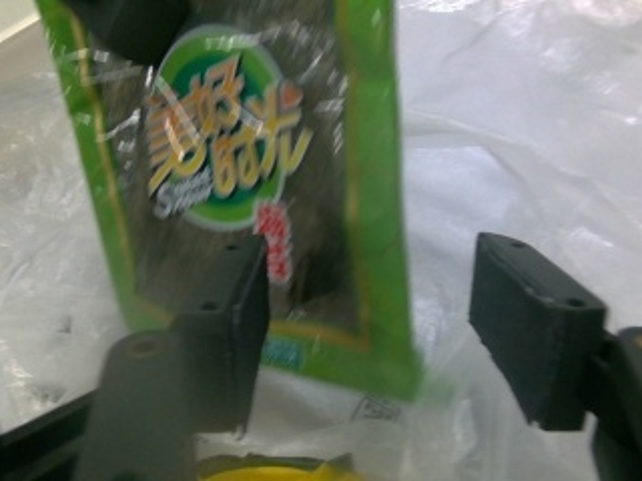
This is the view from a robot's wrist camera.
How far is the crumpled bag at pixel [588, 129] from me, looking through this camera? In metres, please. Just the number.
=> 0.21
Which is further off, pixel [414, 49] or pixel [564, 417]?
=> pixel [414, 49]
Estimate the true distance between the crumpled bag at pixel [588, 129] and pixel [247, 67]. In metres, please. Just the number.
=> 0.17
